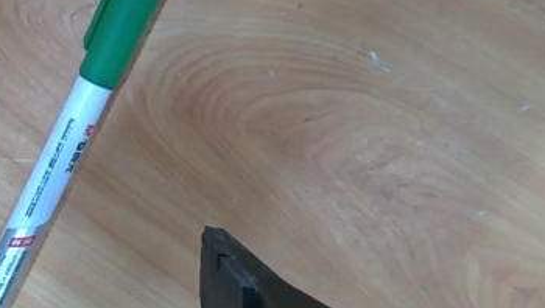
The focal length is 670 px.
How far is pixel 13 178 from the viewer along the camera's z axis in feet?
0.600

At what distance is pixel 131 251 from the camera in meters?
0.189

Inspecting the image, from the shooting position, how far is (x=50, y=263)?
0.189 metres

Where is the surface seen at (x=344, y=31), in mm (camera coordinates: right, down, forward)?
(17, -31, 181)

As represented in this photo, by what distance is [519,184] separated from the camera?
192 mm

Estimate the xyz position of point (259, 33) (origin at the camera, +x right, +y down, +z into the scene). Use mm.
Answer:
(-4, -32, 179)

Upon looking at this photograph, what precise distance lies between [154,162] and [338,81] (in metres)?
0.053

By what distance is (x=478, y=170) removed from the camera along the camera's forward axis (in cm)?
19.1

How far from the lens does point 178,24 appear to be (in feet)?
0.583

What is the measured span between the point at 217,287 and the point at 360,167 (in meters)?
0.070

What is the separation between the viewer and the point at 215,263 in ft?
0.425

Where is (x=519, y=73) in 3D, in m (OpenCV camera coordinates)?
(0.060, -0.020, 0.186)

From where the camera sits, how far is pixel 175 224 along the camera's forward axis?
0.189 meters

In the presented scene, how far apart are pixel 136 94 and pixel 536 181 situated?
4.18 inches

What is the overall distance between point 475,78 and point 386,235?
0.046 m

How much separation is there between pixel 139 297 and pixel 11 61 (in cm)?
7.8

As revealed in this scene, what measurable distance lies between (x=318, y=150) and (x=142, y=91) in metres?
0.050

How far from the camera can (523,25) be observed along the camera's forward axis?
0.602ft
